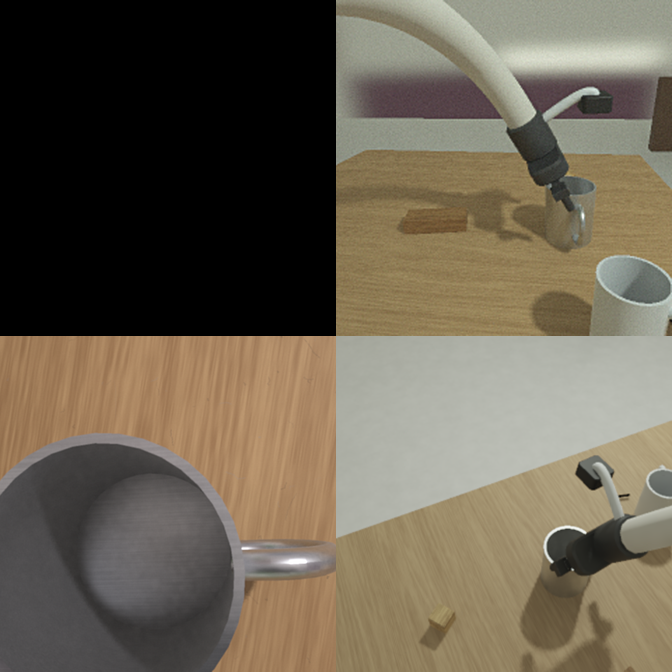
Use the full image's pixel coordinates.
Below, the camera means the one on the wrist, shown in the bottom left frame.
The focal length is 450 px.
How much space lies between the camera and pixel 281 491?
0.728 feet

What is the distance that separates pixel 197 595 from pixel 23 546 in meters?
0.091

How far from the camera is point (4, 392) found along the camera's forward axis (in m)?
0.241

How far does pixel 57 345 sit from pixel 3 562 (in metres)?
0.133

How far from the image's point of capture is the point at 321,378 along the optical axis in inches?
8.70

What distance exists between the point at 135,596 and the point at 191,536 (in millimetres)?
41

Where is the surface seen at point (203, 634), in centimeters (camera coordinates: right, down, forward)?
(1.3, 4.8, 16.7)

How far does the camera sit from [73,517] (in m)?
0.213

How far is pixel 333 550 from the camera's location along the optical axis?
14.6 cm

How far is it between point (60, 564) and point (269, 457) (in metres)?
0.113

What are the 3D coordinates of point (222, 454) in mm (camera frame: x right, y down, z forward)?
(27, -25, 226)

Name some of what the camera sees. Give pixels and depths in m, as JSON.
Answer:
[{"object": "mug", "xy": [116, 562], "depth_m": 0.227}]

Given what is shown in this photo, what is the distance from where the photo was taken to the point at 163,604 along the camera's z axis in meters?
0.224

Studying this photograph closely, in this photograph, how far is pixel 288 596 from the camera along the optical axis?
22.0 cm

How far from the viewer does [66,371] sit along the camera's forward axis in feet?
0.779
